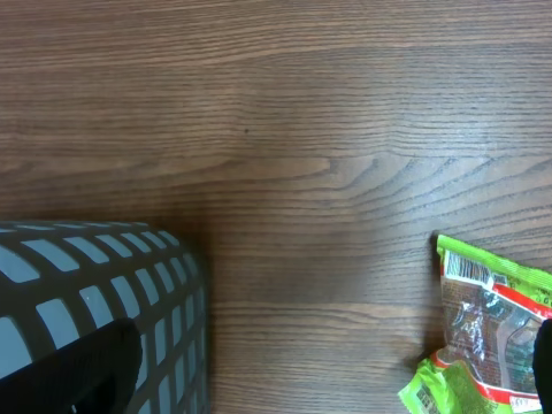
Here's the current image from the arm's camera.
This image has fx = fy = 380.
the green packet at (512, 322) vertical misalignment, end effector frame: down 12.4 centimetres
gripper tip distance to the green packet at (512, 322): 22.9 centimetres
